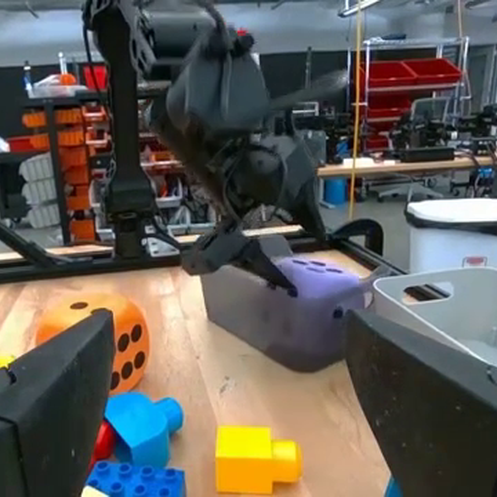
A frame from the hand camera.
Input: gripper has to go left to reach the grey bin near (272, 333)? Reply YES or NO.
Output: NO.
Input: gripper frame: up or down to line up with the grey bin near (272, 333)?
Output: Down.
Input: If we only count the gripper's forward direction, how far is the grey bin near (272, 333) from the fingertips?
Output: 30.0 cm.
